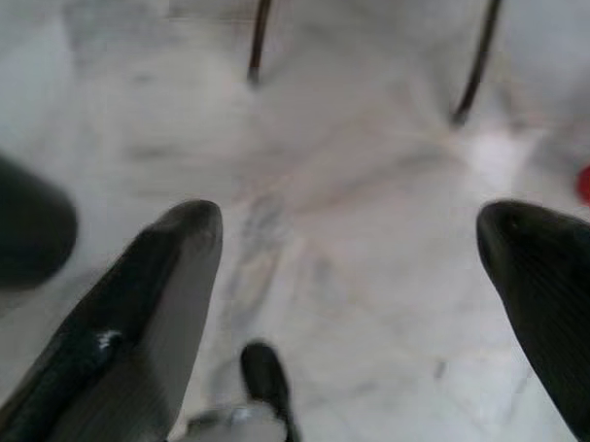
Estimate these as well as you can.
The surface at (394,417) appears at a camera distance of 64 centimetres.
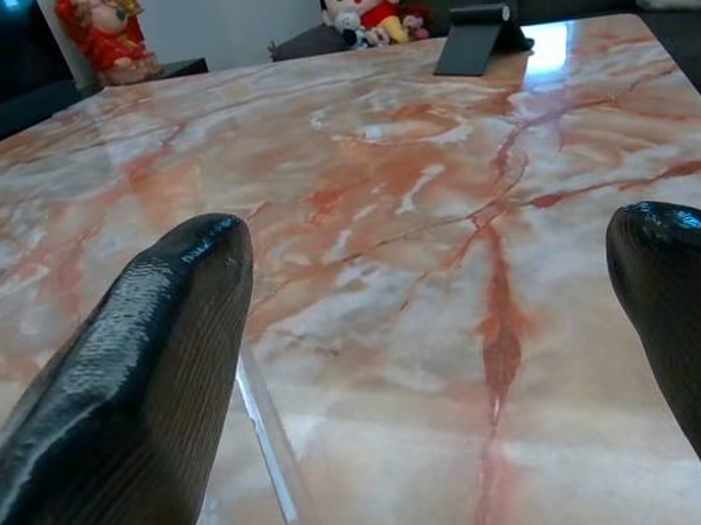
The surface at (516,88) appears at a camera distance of 53 centimetres.
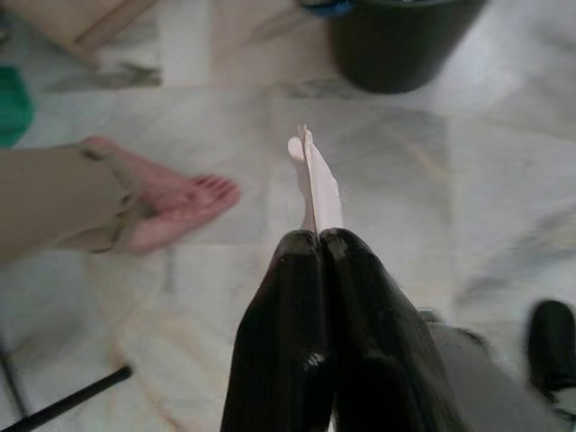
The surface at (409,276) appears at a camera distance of 63 centimetres.
